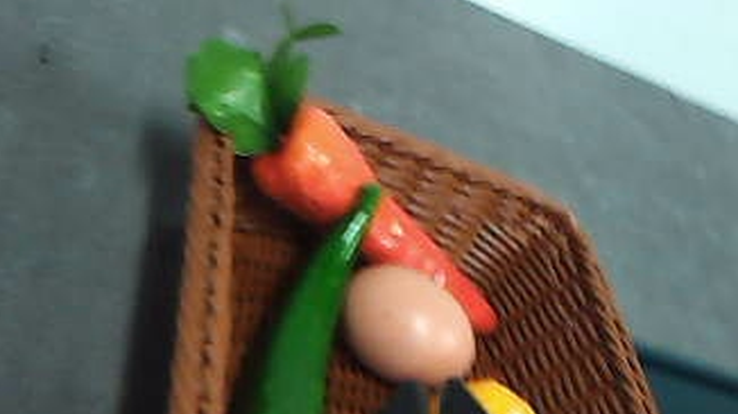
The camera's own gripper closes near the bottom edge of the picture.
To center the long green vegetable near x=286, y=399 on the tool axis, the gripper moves 5 cm left and 13 cm down.
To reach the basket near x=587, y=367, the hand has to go right.
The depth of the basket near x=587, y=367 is 44 cm.
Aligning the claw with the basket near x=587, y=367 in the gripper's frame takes 6 cm right and 16 cm down.
